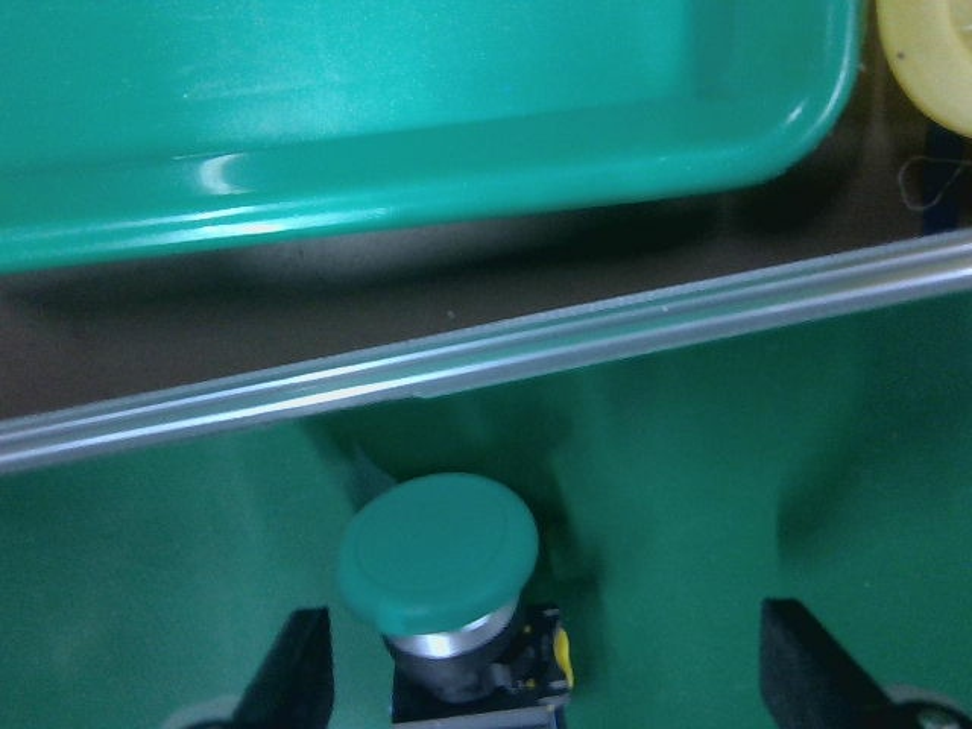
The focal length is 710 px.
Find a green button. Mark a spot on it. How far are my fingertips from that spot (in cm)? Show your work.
Where the fingertips would meet: at (541, 618), depth: about 16.0 cm
Green button: at (441, 550), depth: about 14.0 cm
Ahead = object depth - fingertip depth = 14.0 - 16.0 = -2.0 cm
Right of the fingertips: about -2.1 cm
Down from the fingertips: about -2.1 cm
Distance = sqrt(ahead^2 + right^2 + down^2) = sqrt((-2.0)^2 + (-2.1)^2 + (-2.1)^2) = 3.6 cm
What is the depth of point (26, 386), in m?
0.216
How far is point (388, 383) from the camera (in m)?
0.142
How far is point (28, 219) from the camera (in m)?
0.173
